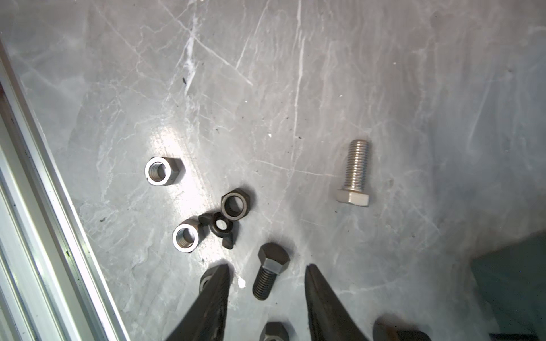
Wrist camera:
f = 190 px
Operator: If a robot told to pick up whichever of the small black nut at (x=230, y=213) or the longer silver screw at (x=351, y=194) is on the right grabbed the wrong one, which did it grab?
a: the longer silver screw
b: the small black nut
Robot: b
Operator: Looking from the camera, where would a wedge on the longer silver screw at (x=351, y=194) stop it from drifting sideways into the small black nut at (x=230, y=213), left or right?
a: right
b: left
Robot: b
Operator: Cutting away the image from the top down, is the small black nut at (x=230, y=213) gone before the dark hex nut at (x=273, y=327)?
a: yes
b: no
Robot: a
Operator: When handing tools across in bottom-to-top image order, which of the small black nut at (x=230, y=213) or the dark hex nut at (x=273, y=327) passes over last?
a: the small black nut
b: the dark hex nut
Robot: a
